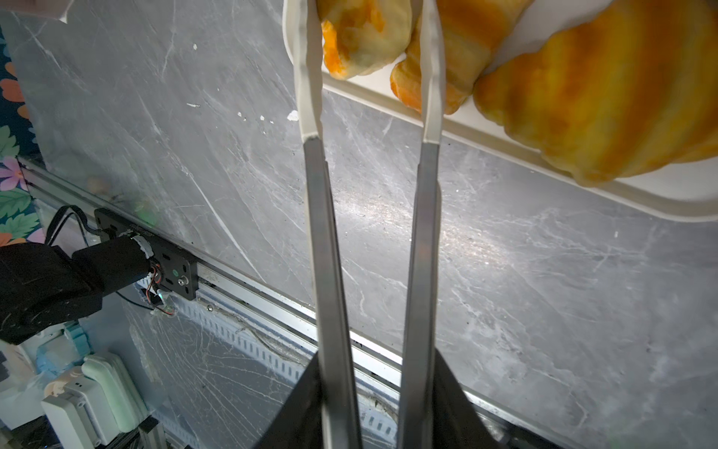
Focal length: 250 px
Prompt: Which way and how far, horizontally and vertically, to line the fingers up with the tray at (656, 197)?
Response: 17.0 cm right and 2.9 cm up.

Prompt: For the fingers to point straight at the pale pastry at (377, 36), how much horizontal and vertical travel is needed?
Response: 0.3 cm right and 10.8 cm up.

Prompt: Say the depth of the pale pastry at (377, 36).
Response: Around 13.5 cm.

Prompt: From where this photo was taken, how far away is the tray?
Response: Around 15.1 cm.

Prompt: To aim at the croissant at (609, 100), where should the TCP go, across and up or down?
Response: 10.5 cm right and 8.1 cm up.

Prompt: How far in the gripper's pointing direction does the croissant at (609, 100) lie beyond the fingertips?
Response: Around 5.8 cm.

